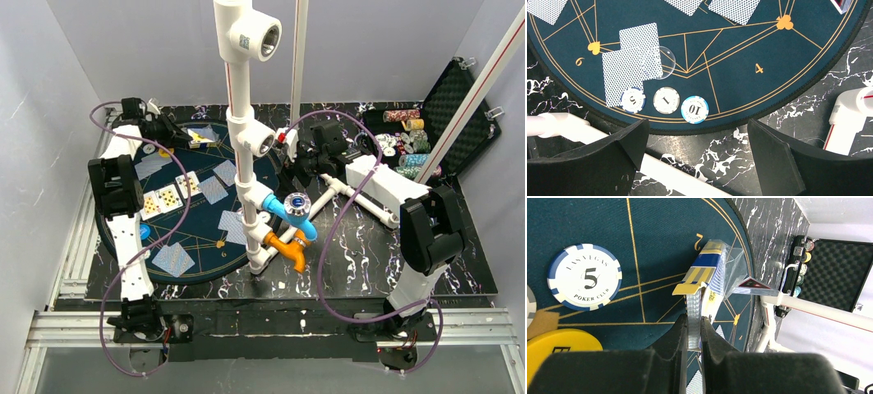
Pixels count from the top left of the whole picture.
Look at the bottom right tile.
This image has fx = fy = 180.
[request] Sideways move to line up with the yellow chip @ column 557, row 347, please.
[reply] From here, 7.5 centimetres to the left.
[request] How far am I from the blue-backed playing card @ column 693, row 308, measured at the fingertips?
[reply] About 2.5 centimetres straight-line.
